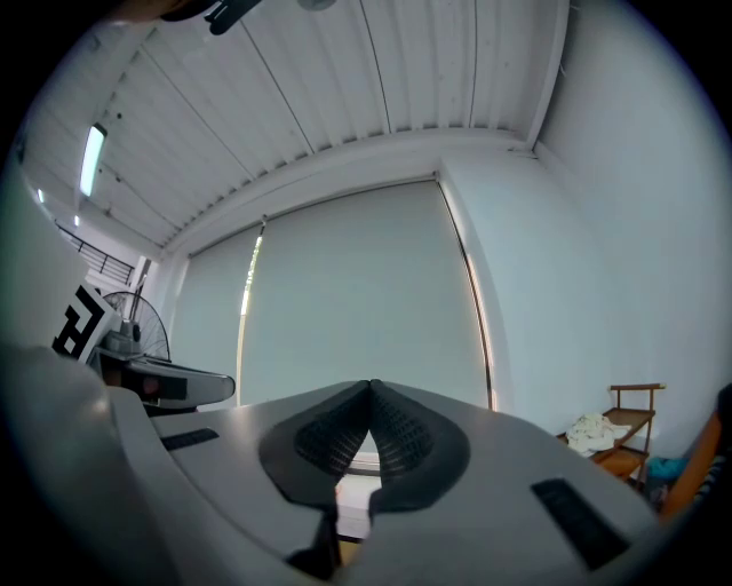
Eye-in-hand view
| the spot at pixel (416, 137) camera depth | 1.34 m. |
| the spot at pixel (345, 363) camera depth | 1.15 m. |
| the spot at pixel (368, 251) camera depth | 1.42 m. |
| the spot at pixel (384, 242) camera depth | 1.42 m. |
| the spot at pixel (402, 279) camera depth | 1.27 m. |
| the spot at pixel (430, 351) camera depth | 1.05 m. |
